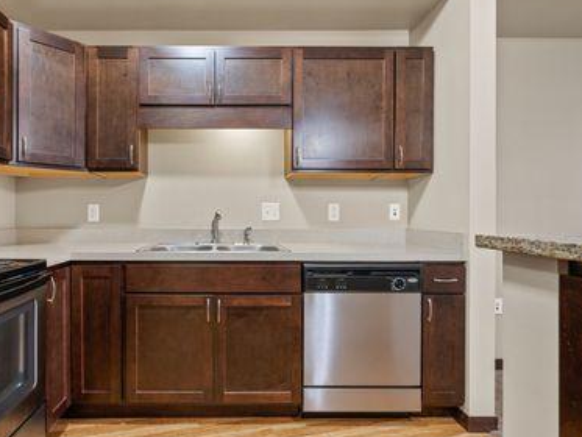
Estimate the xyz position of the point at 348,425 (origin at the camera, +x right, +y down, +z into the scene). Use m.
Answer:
(0.29, 1.08, 2.53)

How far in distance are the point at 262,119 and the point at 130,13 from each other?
1044 millimetres

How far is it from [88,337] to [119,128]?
4.00 feet

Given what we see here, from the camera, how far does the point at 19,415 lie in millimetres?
1656

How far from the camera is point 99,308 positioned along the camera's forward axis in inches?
93.1

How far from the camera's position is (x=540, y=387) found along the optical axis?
3.92ft

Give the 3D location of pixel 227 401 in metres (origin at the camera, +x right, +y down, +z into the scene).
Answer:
(-0.34, 0.97, 2.45)

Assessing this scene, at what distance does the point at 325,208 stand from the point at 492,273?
1073 millimetres

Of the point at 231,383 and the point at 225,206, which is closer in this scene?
the point at 231,383

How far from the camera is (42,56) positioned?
2.39m

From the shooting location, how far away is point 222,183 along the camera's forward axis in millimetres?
3106

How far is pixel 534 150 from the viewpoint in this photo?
3615 mm

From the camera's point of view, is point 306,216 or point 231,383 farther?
point 306,216

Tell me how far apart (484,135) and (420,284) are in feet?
2.75

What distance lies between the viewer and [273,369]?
2.48m

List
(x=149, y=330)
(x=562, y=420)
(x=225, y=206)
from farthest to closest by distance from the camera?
(x=225, y=206)
(x=149, y=330)
(x=562, y=420)

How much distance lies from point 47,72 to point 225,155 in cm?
119

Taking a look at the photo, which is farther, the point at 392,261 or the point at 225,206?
the point at 225,206

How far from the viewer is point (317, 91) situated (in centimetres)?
284

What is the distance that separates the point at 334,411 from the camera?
8.29 feet

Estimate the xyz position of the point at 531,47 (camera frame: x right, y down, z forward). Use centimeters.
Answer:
(167, -121, 359)

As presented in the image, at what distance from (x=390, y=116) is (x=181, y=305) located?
64.9 inches

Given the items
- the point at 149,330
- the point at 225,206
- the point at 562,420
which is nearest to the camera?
the point at 562,420
